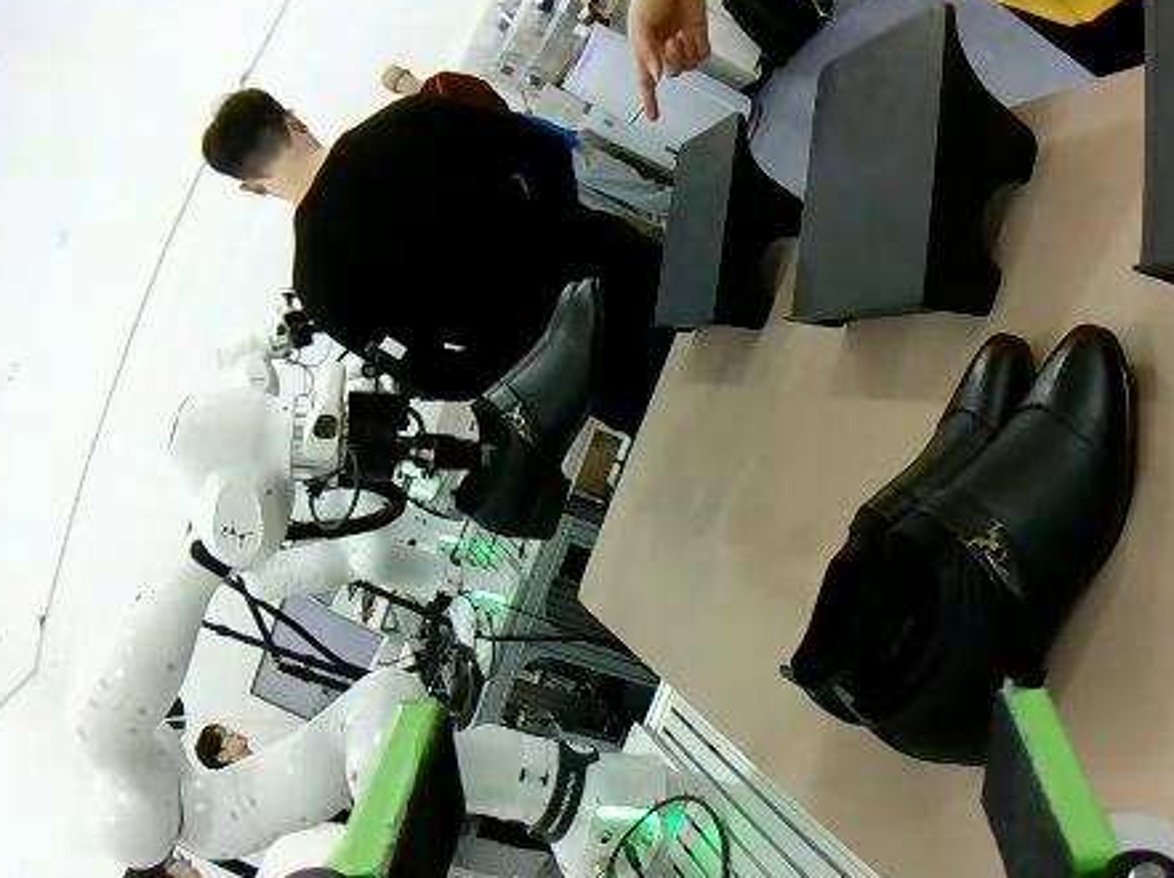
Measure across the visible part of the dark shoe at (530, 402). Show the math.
True size ~ 10.0 cm
Opposite edges: (489, 392), (584, 417)
Size in the image = sqrt((584 - 489)**2 + (417 - 392)**2) = 98 px
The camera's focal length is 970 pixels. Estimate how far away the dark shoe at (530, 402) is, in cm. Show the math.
Depth = focal length * true size / size in the image = 970 * 10.0 / 98 = 99.0 cm
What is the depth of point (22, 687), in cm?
457.7
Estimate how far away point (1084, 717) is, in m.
0.48
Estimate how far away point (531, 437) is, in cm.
94.5
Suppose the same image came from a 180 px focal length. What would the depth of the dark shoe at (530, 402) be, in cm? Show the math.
Depth = focal length * true size / size in the image = 180 * 10.0 / 98 = 18.4 cm
